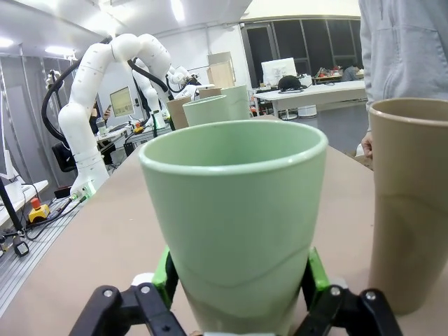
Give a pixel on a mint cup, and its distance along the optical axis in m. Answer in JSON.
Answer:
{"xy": [233, 225], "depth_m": 0.073}

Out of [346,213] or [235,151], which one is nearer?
[235,151]

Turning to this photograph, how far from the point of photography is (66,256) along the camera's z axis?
0.34 m

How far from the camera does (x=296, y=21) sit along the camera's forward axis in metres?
5.46

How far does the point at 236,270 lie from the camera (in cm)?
8.2

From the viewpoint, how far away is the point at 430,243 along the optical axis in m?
0.12

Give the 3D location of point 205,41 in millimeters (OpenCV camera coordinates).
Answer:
(-447, -3351, 5494)

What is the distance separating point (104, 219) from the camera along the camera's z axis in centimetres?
44.6

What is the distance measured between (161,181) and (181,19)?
5.97 m

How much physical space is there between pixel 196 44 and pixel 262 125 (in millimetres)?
6318

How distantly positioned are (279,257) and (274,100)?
5.905ft

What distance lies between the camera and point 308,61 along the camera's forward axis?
5.94 m

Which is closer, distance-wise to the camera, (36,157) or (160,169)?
(160,169)

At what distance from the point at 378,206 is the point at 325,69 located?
718.7cm

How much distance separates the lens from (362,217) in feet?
0.96

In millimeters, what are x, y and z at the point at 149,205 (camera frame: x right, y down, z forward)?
(-143, 53, 467)

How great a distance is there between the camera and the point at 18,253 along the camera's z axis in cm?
60.8

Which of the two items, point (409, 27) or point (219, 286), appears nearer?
point (219, 286)
